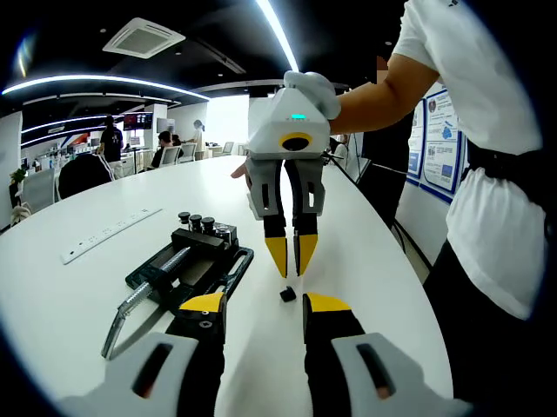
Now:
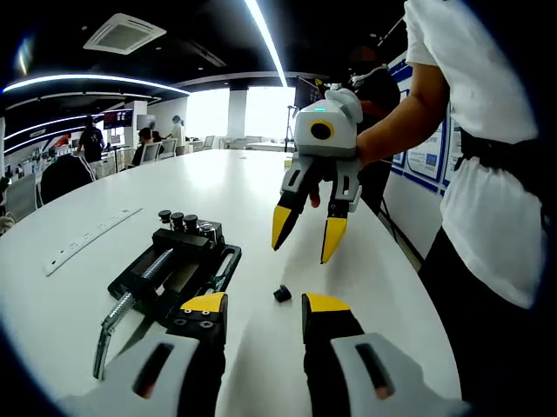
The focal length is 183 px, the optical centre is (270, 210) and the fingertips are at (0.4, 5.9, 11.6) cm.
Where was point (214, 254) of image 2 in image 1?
[228, 254]
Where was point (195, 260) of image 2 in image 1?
[210, 258]
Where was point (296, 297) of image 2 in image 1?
[299, 297]
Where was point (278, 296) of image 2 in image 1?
[284, 296]
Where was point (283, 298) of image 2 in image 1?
[288, 298]
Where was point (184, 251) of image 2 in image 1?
[201, 249]
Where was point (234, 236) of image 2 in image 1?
[248, 240]
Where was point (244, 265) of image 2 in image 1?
[255, 266]
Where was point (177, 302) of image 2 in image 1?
[189, 295]
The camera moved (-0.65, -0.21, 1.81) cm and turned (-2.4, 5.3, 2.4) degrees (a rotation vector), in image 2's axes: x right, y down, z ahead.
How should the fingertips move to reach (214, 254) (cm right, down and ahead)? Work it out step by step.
Same point in image 1: (228, 254)
Lens distortion: small
Without the rotation = (228, 254) rotated by (2.4, -5.3, -2.4) degrees = (212, 249)
Shift in y = 249 - 254 = -5 px, too small to triangulate
Estimated depth: about 22.1 cm
Right of the camera: about -7.1 cm
Down from the camera: about 5.5 cm
Offset = (right, down, depth) - fingertips = (-7.1, 5.5, 22.1) - (0.4, 5.9, 11.6) = (-7.5, -0.4, 10.5) cm
Between the fingers? no
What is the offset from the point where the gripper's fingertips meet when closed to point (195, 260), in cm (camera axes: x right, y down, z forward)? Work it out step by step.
Same point in image 1: (210, 258)
Lens distortion: small
Without the rotation = (210, 258) rotated by (2.4, -5.3, -2.4) degrees = (193, 254)
Shift in y = 254 - 260 = -6 px, too small to triangulate
Estimated depth: about 19.5 cm
Right of the camera: about -8.7 cm
Down from the camera: about 5.8 cm
Offset = (right, down, depth) - fingertips = (-8.7, 5.8, 19.5) - (0.4, 5.9, 11.6) = (-9.1, -0.1, 7.9) cm
Between the fingers? no
